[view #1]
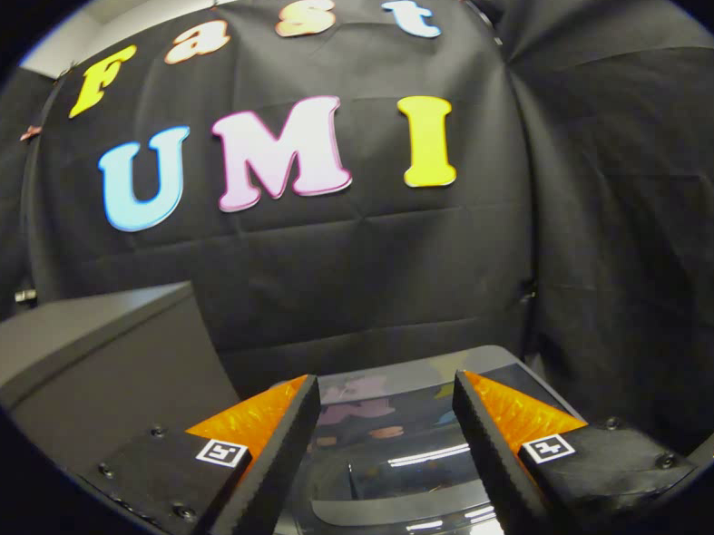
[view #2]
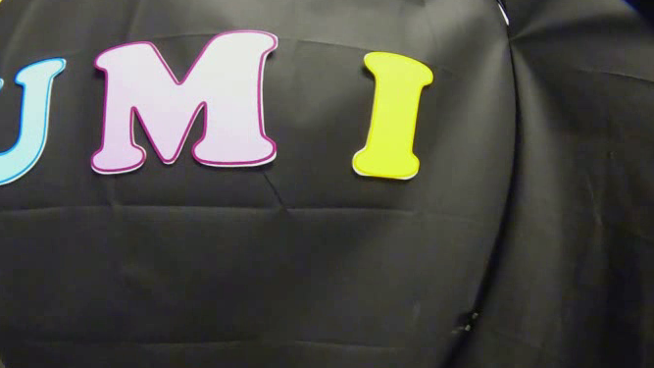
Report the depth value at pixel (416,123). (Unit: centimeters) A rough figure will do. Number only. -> 66
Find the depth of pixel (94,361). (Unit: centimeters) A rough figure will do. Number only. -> 45
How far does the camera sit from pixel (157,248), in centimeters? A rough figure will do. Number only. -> 52
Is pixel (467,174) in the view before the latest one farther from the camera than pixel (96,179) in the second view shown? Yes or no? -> Yes.
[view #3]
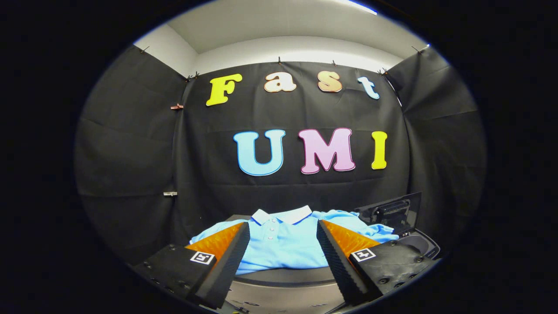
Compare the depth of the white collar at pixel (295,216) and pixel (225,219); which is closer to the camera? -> white collar at pixel (295,216)
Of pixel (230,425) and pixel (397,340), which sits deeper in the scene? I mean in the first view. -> pixel (397,340)
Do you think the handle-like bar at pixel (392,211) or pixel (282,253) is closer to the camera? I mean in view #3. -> pixel (282,253)
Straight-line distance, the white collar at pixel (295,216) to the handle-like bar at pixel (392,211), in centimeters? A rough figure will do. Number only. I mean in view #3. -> 37
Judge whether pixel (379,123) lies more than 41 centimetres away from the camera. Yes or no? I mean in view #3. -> Yes.
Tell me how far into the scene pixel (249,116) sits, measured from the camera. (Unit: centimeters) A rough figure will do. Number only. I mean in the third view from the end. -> 67
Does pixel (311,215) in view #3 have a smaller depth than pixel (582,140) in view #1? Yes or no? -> Yes.
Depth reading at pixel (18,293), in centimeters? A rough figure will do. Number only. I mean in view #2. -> 41
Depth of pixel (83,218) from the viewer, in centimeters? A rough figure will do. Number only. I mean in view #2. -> 47
